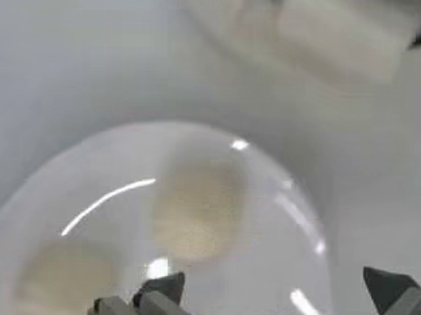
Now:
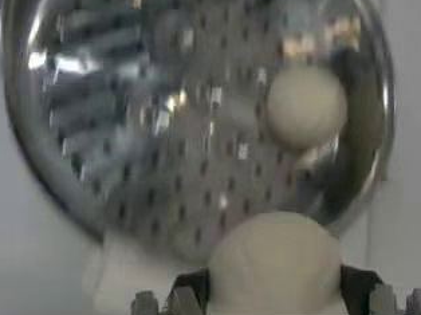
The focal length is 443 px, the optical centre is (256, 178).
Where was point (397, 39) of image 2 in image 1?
out of view
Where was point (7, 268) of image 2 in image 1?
[133, 59]
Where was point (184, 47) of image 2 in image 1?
out of view
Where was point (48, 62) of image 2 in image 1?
out of view
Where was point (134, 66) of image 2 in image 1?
out of view
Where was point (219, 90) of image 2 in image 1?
out of view
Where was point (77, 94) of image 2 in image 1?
out of view
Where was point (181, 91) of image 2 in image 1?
out of view
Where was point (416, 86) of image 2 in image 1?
out of view
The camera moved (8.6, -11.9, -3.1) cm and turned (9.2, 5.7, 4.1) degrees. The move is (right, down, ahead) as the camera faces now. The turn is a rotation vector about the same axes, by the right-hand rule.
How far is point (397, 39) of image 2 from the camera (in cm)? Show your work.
In image 1: out of view, so can't triangulate
Estimated depth ~ 66.2 cm
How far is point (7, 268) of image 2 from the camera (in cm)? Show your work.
In image 1: (133, 59)
Lens distortion: small
Corrected for the turn = (133, 59) rotated by (-9.2, -5.7, -4.1) degrees = (82, 141)
Shift in y = 141 - 268 = -127 px
Pixels from centre = 141 - 178 = -37 px
Depth = (focal length * move down - pixels from centre * move ahead) / shift = (443 * (-11.9) - (-37) * (-3.1)) / (-127) = (-5271.7 - 114.7) / (-127) = -5386.4 / (-127) = 42.4 cm
